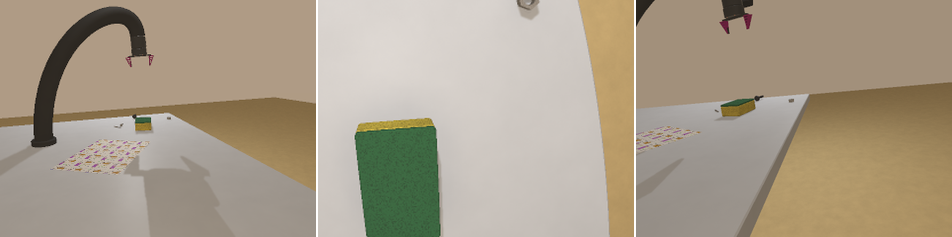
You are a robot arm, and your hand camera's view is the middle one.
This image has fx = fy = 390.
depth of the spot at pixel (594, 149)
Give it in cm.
~42.7 centimetres.
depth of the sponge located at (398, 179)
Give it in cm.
~34.6 centimetres.
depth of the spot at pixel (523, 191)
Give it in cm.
~42.0 centimetres.
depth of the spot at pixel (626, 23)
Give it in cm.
~108.3 centimetres.
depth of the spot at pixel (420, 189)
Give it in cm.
~35.3 centimetres.
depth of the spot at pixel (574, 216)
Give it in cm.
~44.1 centimetres.
